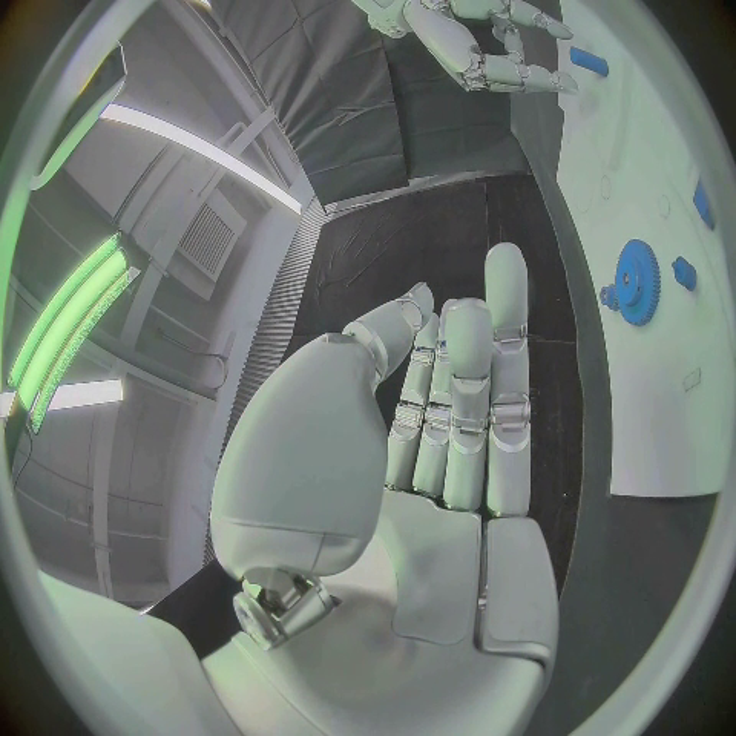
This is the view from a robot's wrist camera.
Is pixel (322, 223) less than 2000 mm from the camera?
yes
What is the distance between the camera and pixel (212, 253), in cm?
Around 139.8 cm.
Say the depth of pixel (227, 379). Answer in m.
The camera is 1.267 m from pixel (227, 379).
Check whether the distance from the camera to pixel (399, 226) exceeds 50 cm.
yes
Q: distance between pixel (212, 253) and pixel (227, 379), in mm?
roughly 947 mm
